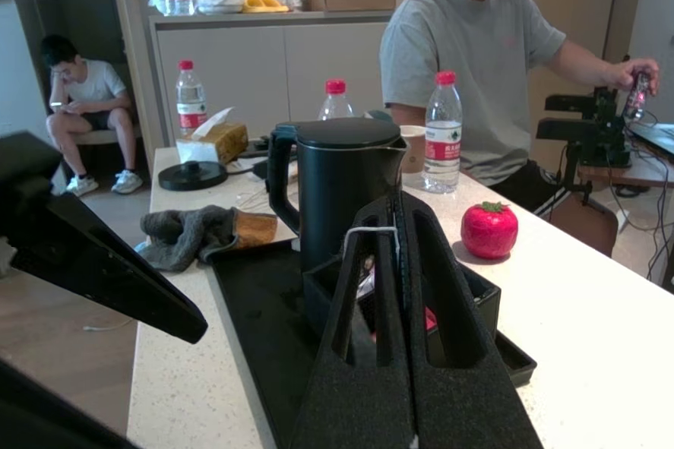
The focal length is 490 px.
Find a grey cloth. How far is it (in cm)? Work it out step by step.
Location: (488, 39)
Edge pixels: (403, 3), (528, 107)
Size in pixels = √((528 - 403)² + (107 - 3)²) = 163 px
True size ≈ 47.2 cm
Depth = focal length × true size / size in pixels = 490 × 47.2 / 163 = 141.9 cm
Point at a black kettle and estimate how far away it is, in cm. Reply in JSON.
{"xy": [349, 147], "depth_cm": 51.9}
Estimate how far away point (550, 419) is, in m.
0.41
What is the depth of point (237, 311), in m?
0.57
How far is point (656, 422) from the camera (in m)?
0.40
